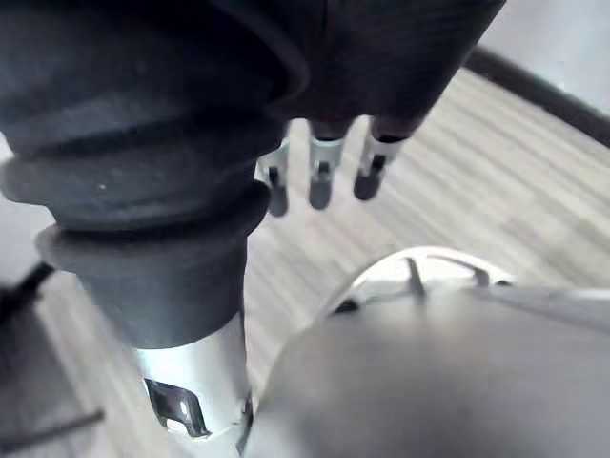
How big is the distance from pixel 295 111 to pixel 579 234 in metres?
0.733

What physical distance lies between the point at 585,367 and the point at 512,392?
37 mm

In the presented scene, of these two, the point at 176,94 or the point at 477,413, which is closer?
the point at 176,94

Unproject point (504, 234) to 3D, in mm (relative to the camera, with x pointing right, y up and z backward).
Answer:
(424, 12, -590)

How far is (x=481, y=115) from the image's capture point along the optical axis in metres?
0.653

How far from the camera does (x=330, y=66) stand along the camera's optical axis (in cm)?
6.5

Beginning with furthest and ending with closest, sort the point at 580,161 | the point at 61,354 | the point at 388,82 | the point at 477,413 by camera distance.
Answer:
1. the point at 61,354
2. the point at 580,161
3. the point at 477,413
4. the point at 388,82

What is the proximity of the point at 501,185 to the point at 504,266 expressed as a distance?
17.4 centimetres

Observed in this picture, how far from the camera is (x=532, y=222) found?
1.918ft

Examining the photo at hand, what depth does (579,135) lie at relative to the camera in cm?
59.6

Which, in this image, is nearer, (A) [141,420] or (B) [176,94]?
(B) [176,94]

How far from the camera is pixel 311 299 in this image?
2.117ft

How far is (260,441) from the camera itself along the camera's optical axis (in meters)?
0.134

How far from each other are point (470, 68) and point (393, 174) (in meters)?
0.264

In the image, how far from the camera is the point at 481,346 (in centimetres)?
15.6

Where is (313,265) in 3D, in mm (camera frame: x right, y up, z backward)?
(36, -59, -663)

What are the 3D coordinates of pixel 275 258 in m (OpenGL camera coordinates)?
(-0.051, -0.043, -0.687)

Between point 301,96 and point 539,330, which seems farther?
point 539,330

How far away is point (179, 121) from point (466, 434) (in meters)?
0.150

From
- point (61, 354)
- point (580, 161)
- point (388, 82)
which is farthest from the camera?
point (61, 354)

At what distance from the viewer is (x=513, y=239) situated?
23.04 inches

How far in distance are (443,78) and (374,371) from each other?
137 millimetres

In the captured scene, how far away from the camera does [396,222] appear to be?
2.116 ft
